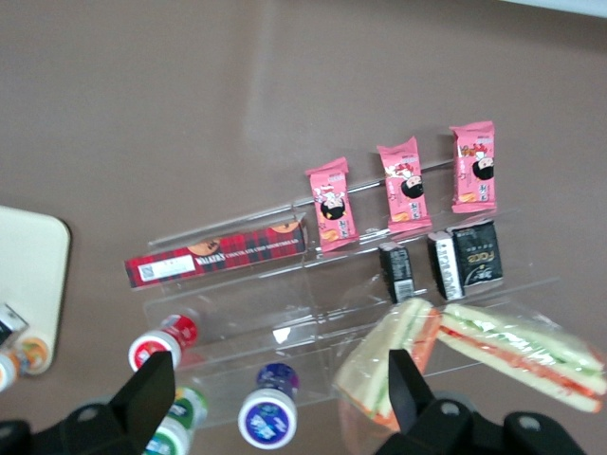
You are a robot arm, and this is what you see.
measured depth of point column 358, row 130 (mm) = 558
est. distance point column 152, row 299 to point column 358, row 130 (mm) = 425
point column 158, row 436 camera range (mm) = 359
camera depth of point column 367, row 155 (mm) = 559
depth of point column 109, row 332 (mm) = 602
